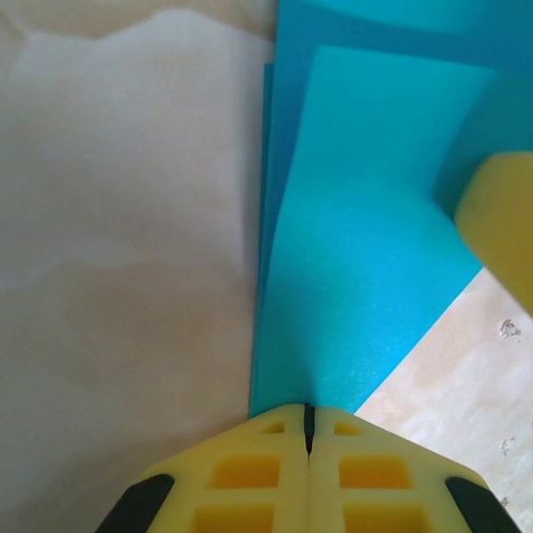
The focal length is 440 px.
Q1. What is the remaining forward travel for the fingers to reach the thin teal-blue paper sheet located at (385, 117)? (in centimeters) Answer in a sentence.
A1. The forward offset of the thin teal-blue paper sheet located at (385, 117) from the gripper's fingertips along the gripper's axis is 0.6 centimeters.

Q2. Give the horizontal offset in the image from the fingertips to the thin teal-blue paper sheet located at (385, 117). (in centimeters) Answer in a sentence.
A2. Relative to the jaws, the side-to-side position of the thin teal-blue paper sheet located at (385, 117) is 1.2 centimeters right.

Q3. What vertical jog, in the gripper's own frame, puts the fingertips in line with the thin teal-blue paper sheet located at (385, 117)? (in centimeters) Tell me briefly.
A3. It's 6.3 centimeters up in the gripper's frame.

